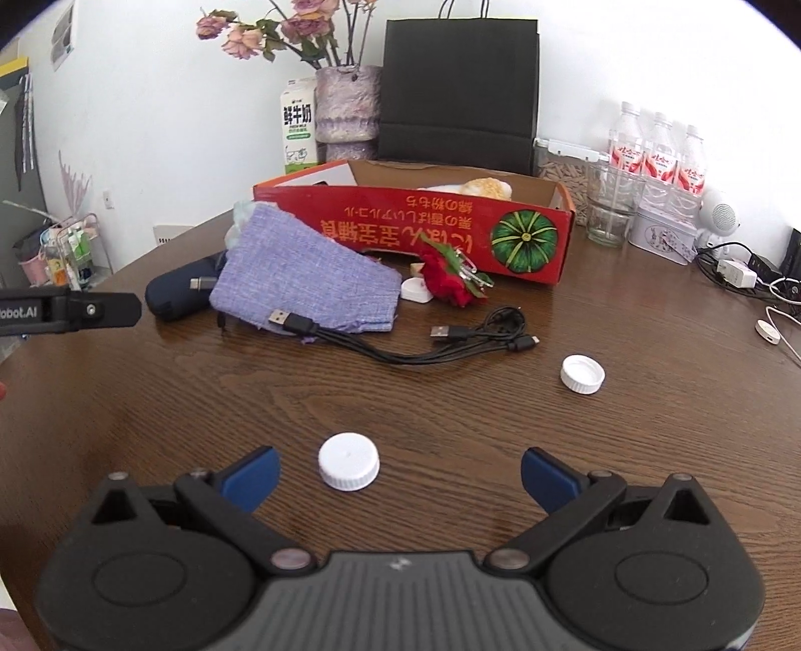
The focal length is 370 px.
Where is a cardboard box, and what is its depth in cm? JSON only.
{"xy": [521, 238], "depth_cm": 29.9}
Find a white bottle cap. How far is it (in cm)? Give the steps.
Pixel: (349, 455)
Edge pixels: (318, 465), (378, 457)
Size in the image = sqrt((378 - 318)^2 + (465 - 457)^2) = 61 px
True size ≈ 2.9 cm
Distance from the camera = focal length * true size / size in the image = 370 * 2.9 / 61 = 17.6 cm
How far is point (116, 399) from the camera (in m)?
0.21
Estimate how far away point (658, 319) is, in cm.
30.3
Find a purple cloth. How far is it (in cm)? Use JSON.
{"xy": [282, 265], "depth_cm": 27.4}
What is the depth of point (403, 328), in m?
0.28
